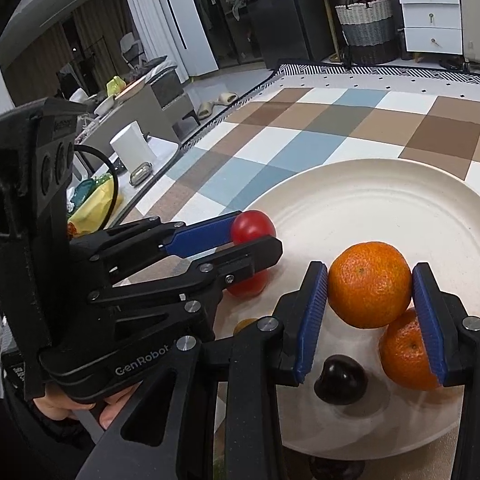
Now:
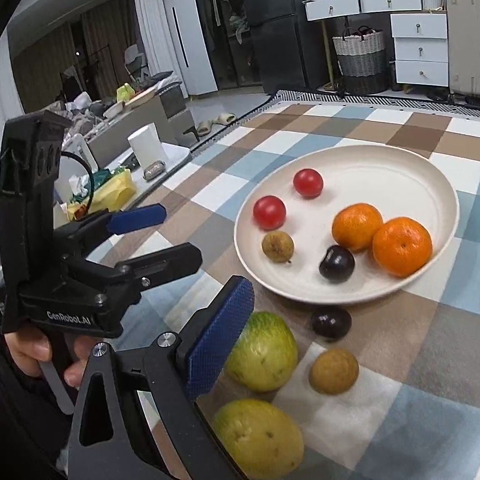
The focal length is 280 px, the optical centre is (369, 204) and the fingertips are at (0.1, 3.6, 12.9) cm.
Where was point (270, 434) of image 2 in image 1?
out of view
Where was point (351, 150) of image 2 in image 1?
[357, 166]
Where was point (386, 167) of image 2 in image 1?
[407, 192]
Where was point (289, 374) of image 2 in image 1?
out of view
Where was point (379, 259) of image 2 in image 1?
[402, 376]
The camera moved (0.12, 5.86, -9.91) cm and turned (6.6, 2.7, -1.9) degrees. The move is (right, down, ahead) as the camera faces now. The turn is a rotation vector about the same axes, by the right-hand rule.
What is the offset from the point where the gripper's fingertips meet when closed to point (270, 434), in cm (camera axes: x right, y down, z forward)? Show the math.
In image 1: out of view, so can't triangulate
Depth by eye ≈ 9.8 cm
Right of the camera ≈ -5.0 cm
Down from the camera ≈ 11.6 cm
From the fingertips = (right, down, depth) − fingertips = (-5.0, 11.6, 9.8) − (0.1, 3.6, 12.9) = (-5.1, 8.0, -3.1) cm
Would closing now pinch that exact spot? no
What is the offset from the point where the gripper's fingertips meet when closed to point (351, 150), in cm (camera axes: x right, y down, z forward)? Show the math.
In image 1: (357, 166)
Lens distortion: small
Without the rotation = (357, 166) rotated by (-6.6, -2.7, 1.9) degrees = (345, 198)
Shift in y = 198 − 150 = 48 px
Pixels from centre = 198 − 204 = -6 px
Depth = (focal length × move down − pixels from centre × move ahead) ÷ shift = (280 × 5.86 − (-6) × (-9.91)) ÷ 48 = (1640.8 − 59.46) ÷ 48 = 1581.34 ÷ 48 = 32.9 cm
Right of the camera = (x − centre x) × depth ÷ focal length = (351 − 369) × 32.9 ÷ 280 = -2.1 cm
Down from the camera = (y − centre y) × depth ÷ focal length = (150 − 204) × 32.9 ÷ 280 = -6.3 cm
From the fingertips = (right, down, depth) − fingertips = (-2.1, -6.3, 32.9) − (0.1, 3.6, 12.9) = (-2.2, -9.9, 20.0) cm
Would closing now pinch that exact spot? no
